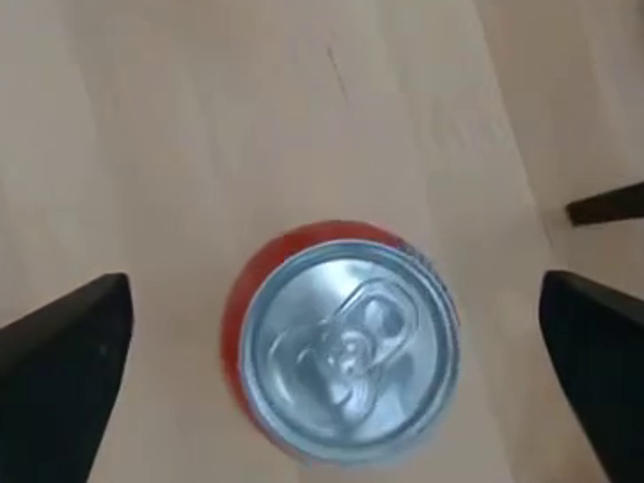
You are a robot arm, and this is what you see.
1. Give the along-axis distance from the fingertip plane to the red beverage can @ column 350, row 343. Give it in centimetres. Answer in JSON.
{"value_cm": 2.1}
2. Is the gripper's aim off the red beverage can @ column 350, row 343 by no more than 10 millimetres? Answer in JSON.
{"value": false}
